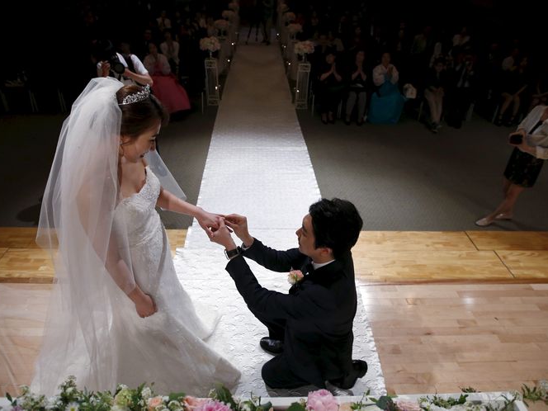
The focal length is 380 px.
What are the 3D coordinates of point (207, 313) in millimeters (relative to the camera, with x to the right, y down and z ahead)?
(-468, 754, 2622)

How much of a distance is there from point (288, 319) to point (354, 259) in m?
1.58

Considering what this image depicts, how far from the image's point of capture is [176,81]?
20.7 feet

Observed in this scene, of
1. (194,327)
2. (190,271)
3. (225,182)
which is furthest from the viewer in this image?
(225,182)

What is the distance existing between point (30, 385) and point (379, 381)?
1.94 metres

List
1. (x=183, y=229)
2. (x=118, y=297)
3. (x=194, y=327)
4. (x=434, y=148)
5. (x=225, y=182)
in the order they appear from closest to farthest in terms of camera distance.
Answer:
(x=118, y=297), (x=194, y=327), (x=183, y=229), (x=225, y=182), (x=434, y=148)

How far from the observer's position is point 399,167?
210 inches

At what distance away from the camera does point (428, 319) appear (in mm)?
2812

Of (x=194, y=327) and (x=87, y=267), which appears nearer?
(x=87, y=267)

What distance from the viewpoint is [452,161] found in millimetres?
5601

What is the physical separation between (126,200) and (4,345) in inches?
56.0

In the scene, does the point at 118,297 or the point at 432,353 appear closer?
the point at 118,297

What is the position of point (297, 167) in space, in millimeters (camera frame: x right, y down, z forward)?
(310, -516, 5097)

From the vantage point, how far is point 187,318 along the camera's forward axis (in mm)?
2242

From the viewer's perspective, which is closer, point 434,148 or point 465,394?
point 465,394

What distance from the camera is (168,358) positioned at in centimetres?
202

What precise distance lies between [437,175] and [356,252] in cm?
238

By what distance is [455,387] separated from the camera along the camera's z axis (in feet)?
7.75

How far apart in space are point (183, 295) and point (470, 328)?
2.04 m

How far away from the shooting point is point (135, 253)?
5.80 feet

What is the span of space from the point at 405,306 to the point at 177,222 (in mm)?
2328

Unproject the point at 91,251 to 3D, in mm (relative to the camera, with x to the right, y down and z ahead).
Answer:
(-754, 189, 1517)

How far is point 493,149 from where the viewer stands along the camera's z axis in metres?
6.03
